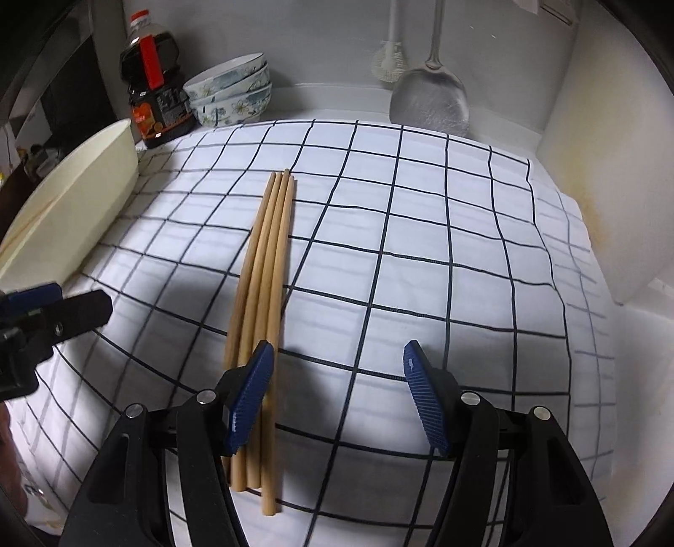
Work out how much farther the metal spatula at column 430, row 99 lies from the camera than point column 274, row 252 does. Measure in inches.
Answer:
Around 1.9 inches.
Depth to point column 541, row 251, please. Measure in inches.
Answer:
Around 6.4 inches.
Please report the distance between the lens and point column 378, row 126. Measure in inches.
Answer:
Around 8.9 inches.
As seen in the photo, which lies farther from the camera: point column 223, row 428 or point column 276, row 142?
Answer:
Point column 276, row 142.
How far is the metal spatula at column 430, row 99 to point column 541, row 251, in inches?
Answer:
Around 7.5 inches.
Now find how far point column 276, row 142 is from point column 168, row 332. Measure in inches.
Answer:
Around 8.2 inches.
